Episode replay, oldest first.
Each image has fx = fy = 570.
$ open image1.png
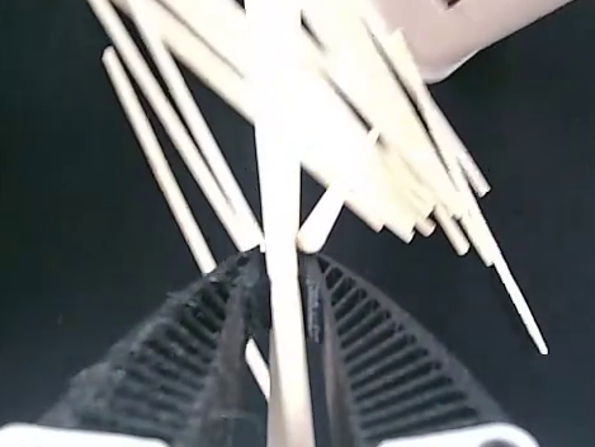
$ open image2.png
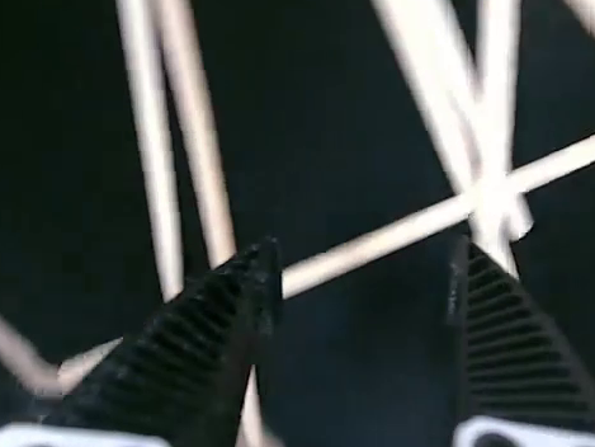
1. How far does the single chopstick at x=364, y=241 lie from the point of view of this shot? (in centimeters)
16.2 cm
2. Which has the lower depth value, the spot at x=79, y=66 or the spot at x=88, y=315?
the spot at x=79, y=66
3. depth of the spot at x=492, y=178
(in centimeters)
15.1 cm
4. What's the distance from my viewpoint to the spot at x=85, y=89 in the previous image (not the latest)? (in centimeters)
26.9 cm
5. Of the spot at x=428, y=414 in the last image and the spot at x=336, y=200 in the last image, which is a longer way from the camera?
the spot at x=428, y=414 in the last image
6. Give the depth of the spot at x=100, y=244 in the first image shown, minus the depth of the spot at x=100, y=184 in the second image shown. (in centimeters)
11.6 cm
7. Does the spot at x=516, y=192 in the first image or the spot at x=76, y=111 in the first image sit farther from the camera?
the spot at x=516, y=192 in the first image
